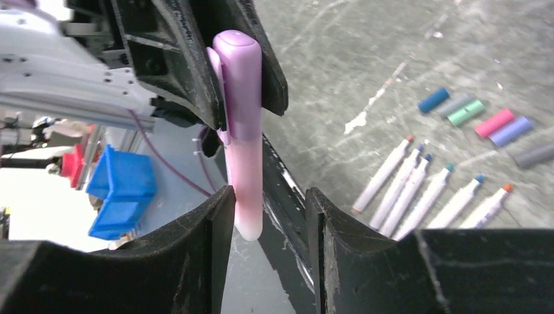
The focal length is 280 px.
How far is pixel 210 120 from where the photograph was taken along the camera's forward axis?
10.9 centimetres

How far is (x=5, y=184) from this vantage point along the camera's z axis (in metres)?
2.335

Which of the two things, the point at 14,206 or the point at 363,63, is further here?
the point at 14,206

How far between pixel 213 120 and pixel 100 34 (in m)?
0.202

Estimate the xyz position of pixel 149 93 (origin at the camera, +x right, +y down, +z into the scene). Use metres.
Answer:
(-0.204, -0.096, 0.434)

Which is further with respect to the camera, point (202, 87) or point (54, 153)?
point (54, 153)

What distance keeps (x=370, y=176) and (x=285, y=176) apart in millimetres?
140

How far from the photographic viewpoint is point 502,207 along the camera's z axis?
252mm

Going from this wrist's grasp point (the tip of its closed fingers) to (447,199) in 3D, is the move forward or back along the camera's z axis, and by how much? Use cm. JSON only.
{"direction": "forward", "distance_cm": 13.4}

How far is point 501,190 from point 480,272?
0.917 ft

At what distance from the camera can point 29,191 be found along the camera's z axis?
2.361 metres

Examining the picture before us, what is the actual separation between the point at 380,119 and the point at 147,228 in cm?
68.2

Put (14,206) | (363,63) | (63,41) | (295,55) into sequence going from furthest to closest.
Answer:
1. (14,206)
2. (295,55)
3. (363,63)
4. (63,41)

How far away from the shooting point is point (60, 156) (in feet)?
4.087

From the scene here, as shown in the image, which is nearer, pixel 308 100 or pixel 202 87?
pixel 202 87

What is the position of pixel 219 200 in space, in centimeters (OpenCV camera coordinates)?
(-2.5, 1.8, 11.6)

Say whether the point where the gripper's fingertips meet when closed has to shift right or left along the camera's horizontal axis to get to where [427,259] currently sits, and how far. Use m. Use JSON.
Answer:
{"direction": "right", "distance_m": 0.023}

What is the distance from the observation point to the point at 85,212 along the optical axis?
7.884ft

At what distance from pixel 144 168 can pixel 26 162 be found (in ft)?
2.640

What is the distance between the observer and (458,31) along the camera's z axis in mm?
294

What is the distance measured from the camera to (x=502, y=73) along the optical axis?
0.264 m

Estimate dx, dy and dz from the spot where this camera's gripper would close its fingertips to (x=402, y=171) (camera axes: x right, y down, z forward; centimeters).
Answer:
(13.8, -0.2, 16.2)

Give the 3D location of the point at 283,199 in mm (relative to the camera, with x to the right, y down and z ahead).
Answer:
(3, 67, 435)

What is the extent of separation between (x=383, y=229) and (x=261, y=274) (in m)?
0.220

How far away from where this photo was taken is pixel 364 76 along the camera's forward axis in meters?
0.364

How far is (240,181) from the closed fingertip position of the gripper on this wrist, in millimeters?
17

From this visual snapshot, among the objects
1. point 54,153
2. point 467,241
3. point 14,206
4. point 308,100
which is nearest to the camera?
point 467,241
